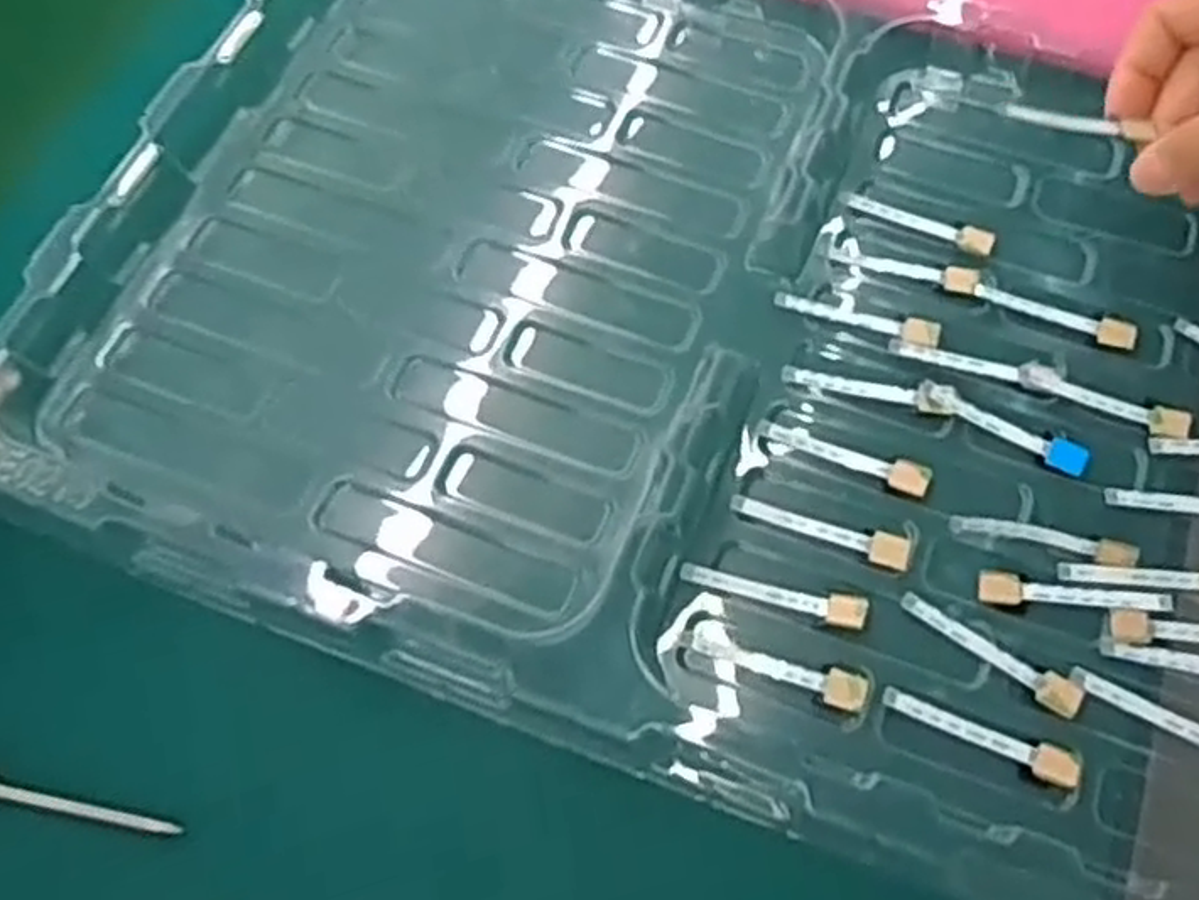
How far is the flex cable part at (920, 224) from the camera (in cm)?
43.0
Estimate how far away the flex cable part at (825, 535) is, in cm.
37.4
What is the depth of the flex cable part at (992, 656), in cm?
35.5
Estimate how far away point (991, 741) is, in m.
0.341
